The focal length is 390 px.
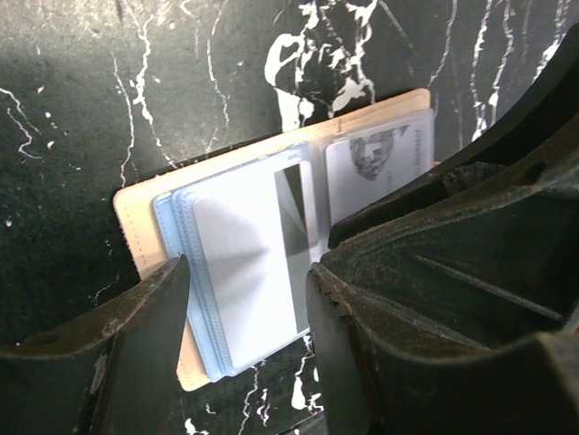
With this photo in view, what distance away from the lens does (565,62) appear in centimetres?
13.9

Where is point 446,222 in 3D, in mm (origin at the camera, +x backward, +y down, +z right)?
(-131, 2, 50)

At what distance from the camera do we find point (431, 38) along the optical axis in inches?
7.81

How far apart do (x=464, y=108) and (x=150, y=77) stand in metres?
0.176

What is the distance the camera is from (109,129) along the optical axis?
0.128 metres

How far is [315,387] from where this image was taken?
0.236 meters

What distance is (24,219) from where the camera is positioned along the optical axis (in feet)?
0.397

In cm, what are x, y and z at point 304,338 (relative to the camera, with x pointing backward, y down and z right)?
(-21.6, 6.7, 0.8)

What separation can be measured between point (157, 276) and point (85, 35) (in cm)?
7.8

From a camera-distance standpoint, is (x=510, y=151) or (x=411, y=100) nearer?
(x=510, y=151)

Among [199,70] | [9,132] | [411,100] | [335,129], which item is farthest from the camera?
[411,100]

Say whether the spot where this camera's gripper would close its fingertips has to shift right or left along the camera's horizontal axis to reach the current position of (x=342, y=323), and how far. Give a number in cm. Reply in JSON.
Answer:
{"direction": "right", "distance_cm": 2.9}

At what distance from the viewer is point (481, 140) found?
15.8cm

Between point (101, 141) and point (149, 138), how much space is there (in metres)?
0.017

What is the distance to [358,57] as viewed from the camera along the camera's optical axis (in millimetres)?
177

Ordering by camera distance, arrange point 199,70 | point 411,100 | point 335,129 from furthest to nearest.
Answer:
point 411,100
point 335,129
point 199,70

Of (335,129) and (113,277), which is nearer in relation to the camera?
(113,277)

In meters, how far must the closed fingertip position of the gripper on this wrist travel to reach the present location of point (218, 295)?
0.023

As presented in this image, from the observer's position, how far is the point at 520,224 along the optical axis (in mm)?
128

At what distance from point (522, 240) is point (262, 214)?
9.0cm

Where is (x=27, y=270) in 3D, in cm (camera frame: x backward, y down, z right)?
(-12.6, 1.8, -9.1)

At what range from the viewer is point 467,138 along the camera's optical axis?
239 millimetres

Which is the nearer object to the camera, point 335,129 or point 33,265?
point 33,265

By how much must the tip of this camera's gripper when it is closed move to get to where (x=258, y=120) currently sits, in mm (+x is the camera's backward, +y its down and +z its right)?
(-11, -59, 4)

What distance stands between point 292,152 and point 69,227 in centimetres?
8.9

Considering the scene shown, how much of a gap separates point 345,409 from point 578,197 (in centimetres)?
8.7

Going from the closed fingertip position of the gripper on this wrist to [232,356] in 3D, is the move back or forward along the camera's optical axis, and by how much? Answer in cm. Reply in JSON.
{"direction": "forward", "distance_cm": 2.7}
